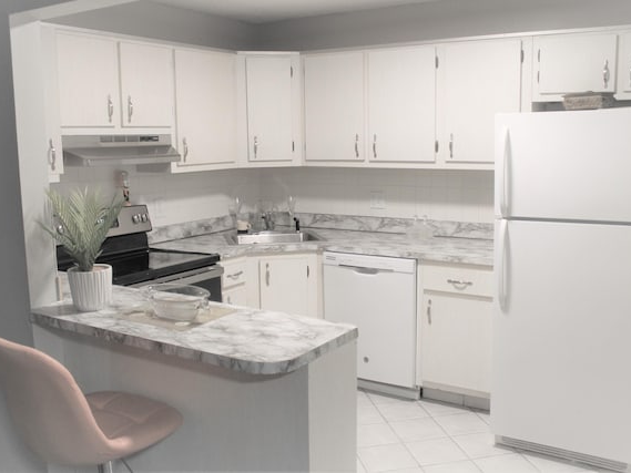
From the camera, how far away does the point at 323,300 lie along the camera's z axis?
14.4 feet

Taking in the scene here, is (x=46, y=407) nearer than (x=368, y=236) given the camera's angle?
Yes

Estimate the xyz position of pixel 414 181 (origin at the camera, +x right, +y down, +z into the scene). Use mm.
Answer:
(667, -375, 4632)

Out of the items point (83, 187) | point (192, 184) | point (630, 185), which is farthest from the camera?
point (192, 184)

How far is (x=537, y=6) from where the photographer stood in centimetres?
409

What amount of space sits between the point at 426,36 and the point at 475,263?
1608 mm

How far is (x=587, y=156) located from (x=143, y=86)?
2362 mm

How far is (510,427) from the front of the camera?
3.49 m

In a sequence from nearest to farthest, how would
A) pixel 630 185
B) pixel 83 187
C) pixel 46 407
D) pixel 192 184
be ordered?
pixel 46 407
pixel 630 185
pixel 83 187
pixel 192 184

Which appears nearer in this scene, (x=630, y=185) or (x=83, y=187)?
(x=630, y=185)

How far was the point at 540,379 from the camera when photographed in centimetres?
337

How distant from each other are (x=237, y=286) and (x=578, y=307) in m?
1.97

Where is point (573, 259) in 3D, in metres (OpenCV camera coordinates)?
(1.21, 0.11, 3.22)

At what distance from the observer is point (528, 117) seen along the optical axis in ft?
10.6

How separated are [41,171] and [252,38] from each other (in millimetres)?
2879

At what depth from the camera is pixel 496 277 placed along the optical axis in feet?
11.2

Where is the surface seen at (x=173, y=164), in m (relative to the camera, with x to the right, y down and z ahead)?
(-0.84, -0.43, 4.04)

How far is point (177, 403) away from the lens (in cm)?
237

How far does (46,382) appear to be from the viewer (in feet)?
6.53

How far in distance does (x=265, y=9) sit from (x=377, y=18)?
0.76 metres

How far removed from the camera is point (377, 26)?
464 cm

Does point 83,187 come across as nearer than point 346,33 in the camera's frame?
Yes

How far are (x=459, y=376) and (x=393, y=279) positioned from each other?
674 millimetres
